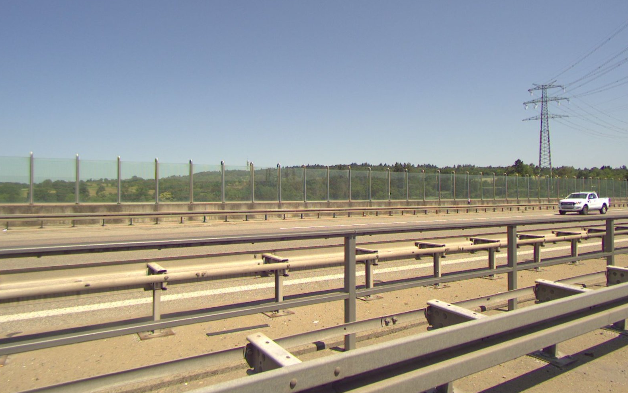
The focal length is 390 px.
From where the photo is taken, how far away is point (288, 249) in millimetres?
10492

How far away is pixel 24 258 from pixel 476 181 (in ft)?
122

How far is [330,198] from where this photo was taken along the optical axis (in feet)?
94.4

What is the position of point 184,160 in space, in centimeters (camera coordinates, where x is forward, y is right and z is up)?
(2300, -777, 206)

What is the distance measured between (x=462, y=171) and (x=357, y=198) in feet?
43.3

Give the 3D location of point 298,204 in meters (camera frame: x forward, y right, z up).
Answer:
(27.13, -1.09, -0.53)

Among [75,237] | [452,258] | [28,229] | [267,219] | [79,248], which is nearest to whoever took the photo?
[452,258]

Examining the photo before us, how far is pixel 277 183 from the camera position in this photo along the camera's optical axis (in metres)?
26.3

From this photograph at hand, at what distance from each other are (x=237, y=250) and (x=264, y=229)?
6.28 m

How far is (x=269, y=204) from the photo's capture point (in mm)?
25910

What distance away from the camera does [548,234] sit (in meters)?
8.36

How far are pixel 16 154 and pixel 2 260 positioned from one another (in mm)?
12603

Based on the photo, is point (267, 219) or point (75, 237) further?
point (267, 219)

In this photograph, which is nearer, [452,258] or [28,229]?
[452,258]

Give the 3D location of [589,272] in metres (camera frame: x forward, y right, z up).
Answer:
(6.87, 4.59, -1.21)

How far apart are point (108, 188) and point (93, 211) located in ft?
6.13

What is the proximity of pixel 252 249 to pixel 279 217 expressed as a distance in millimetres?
14219

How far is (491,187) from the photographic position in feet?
130

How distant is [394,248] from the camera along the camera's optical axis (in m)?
5.42

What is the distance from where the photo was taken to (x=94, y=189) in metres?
20.2

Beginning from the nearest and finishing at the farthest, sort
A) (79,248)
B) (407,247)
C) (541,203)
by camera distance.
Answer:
1. (407,247)
2. (79,248)
3. (541,203)

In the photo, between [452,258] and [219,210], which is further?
[219,210]

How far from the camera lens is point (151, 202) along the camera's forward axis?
71.1ft
